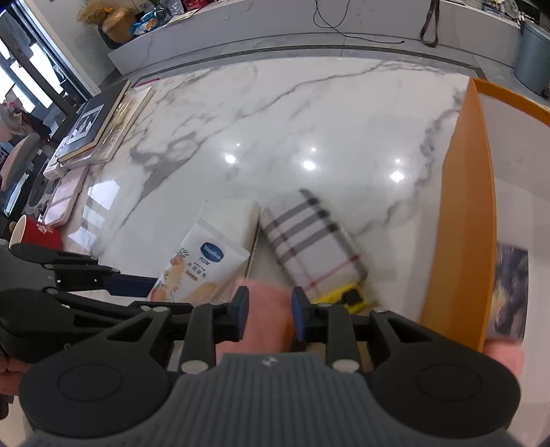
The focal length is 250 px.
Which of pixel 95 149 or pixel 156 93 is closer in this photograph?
pixel 95 149

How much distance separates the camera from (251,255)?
239 mm

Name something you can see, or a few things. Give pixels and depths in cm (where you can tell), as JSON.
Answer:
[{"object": "white flat box", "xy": [234, 220], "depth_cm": 22.9}, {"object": "red cup", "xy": [34, 233]}, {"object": "pink case", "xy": [65, 195], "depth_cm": 38.1}]

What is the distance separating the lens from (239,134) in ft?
1.055

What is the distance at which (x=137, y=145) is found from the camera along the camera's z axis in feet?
1.277

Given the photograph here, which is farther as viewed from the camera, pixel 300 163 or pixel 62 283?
pixel 300 163

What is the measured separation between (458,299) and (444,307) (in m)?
0.023

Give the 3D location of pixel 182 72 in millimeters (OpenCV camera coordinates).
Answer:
(-574, -1032, 1369)

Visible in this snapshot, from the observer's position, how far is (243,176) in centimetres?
28.8

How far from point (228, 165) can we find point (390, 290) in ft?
0.740

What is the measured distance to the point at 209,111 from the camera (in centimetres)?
36.6

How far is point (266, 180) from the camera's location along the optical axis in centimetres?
27.7

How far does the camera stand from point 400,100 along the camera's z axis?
0.280 metres

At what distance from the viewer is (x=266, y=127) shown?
1.029 feet

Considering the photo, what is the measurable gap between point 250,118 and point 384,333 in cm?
32.6

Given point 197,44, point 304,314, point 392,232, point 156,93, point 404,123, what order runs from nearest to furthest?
point 304,314, point 392,232, point 404,123, point 156,93, point 197,44

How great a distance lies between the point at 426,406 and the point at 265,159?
0.926 feet

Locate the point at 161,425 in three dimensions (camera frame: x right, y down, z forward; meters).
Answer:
(-0.021, 0.037, 0.035)
